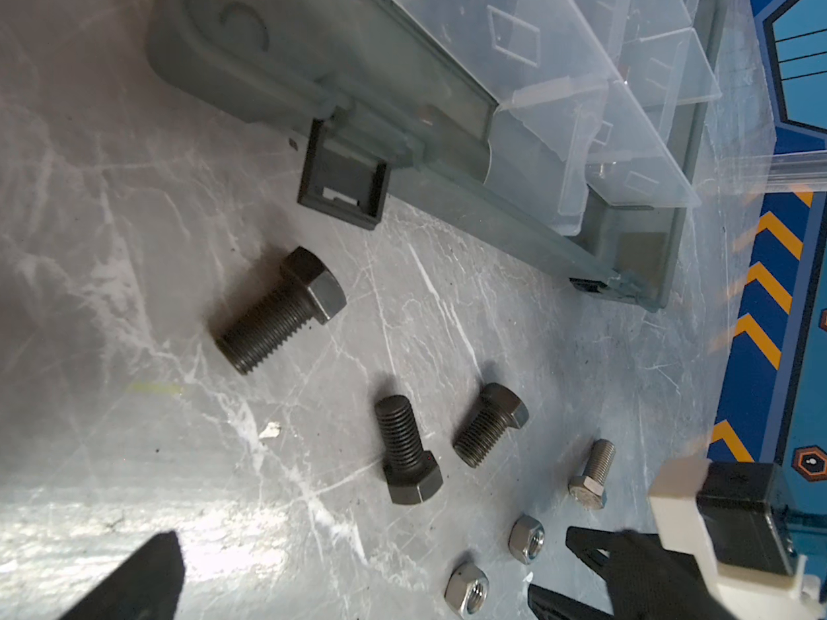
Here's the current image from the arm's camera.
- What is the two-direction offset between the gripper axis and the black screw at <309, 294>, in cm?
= left by 2.6, up by 2.8
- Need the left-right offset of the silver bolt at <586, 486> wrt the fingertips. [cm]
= right by 14.1
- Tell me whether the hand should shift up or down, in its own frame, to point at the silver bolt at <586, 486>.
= down
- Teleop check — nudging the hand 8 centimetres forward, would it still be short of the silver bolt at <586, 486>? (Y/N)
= Y.
